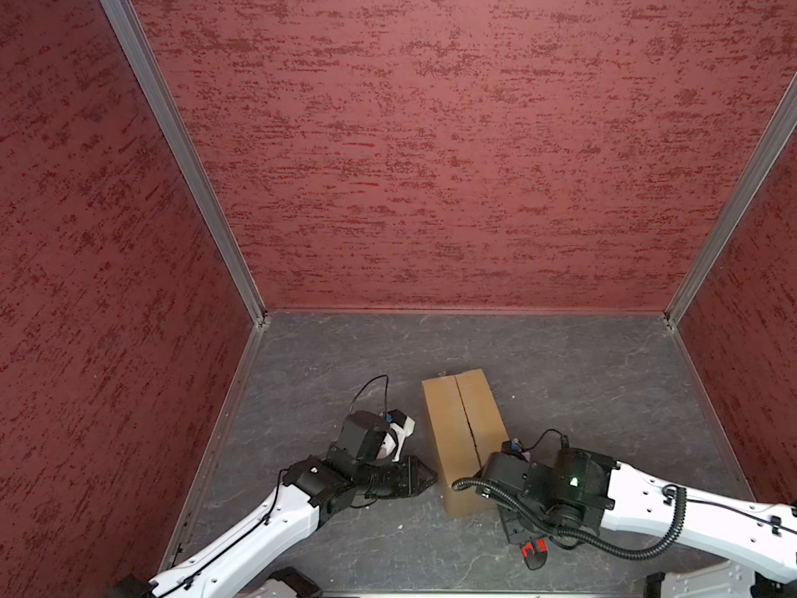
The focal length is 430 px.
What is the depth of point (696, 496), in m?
0.455
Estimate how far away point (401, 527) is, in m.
0.862
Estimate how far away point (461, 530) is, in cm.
85.8
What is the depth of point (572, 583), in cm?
80.1
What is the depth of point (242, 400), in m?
1.058
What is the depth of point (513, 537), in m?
0.624
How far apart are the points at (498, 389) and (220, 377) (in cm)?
68.9
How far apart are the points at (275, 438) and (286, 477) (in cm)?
44.8
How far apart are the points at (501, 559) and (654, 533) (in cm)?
42.6
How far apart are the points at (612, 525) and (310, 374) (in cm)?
82.8
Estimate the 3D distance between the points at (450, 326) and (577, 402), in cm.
39.4
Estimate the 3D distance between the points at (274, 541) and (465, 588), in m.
0.428
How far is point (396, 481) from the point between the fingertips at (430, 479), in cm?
10.9
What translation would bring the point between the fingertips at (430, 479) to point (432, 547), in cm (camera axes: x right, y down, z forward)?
0.1, 14.2, 4.1
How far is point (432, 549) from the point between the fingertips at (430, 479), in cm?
15.2
